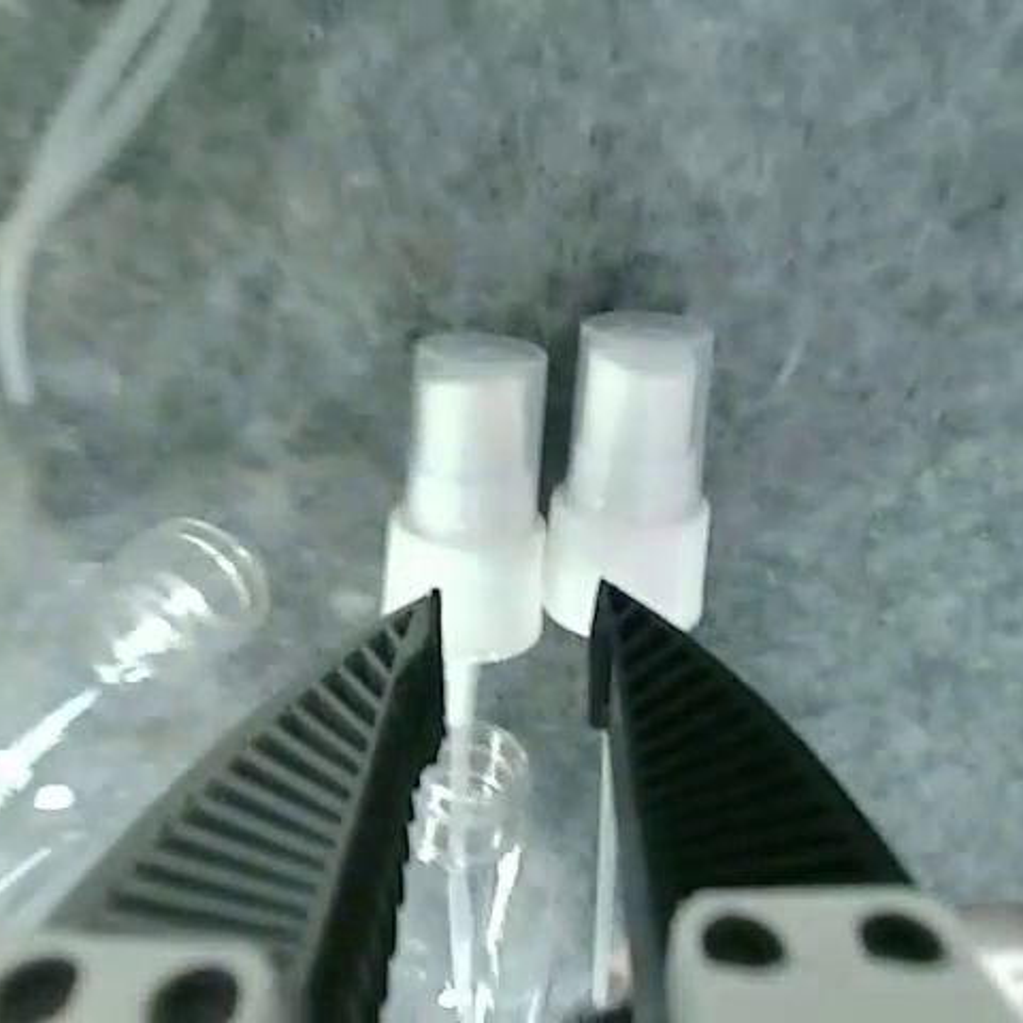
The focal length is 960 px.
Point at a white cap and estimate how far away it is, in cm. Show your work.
Pixel: (627, 510)
Edge pixels: (569, 469), (702, 481)
Size in pixels = √((702 − 569)² + (481 − 469)²) = 134 px
Real size ≈ 1.9 cm
Depth = focal length × real size ÷ size in pixels = 960 × 1.9 ÷ 134 = 13.6 cm
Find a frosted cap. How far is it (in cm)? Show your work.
Pixel: (642, 384)
Edge pixels: (632, 517), (648, 313)
Size in pixels = √((648 − 632)² + (517 − 313)²) = 205 px
Real size ≈ 2.7 cm
Depth = focal length × real size ÷ size in pixels = 960 × 2.7 ÷ 205 = 12.6 cm
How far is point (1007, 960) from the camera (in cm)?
16.4
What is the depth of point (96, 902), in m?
0.083
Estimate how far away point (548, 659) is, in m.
0.157
